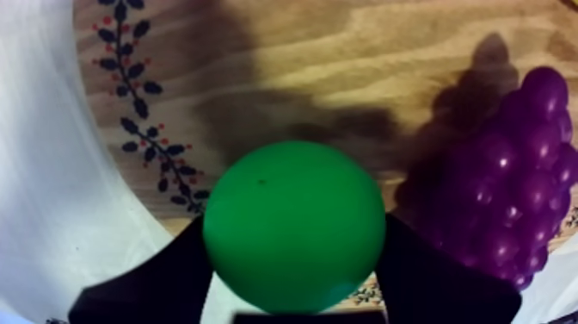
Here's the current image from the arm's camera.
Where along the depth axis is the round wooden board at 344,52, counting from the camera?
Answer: 11.8 centimetres
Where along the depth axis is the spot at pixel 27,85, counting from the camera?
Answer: 13.2 centimetres
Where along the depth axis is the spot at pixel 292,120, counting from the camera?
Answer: 13.4 centimetres
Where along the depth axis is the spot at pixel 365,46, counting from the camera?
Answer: 11.6 centimetres
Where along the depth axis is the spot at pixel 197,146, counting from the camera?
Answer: 14.2 centimetres
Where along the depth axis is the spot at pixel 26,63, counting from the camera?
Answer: 12.5 centimetres
